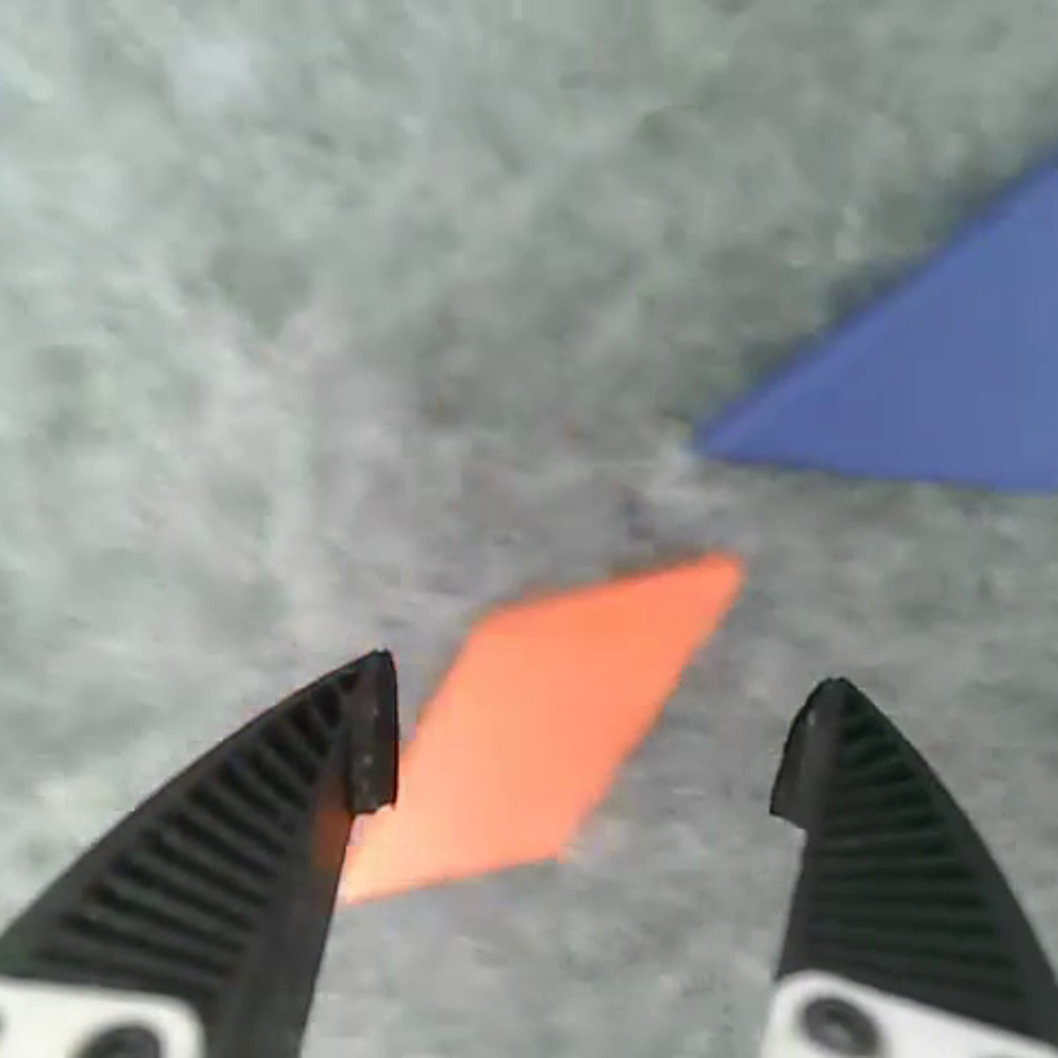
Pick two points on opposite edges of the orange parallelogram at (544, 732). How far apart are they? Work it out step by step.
Physical span ≈ 3.0 cm
Edge pixels: (448, 669), (614, 778)
Apparent span = √((614 - 448)² + (778 - 669)²) = 199 px
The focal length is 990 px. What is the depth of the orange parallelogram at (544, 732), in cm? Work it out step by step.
Depth = focal length · physical span / apparent span = 990 · 3.0 / 199 = 14.9 cm
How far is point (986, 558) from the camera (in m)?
0.139
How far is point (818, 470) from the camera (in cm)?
13.7
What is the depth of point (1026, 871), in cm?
14.8
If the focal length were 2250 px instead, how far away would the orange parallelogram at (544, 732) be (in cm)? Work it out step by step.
Depth = focal length · physical span / apparent span = 2250 · 3.0 / 199 = 33.9 cm
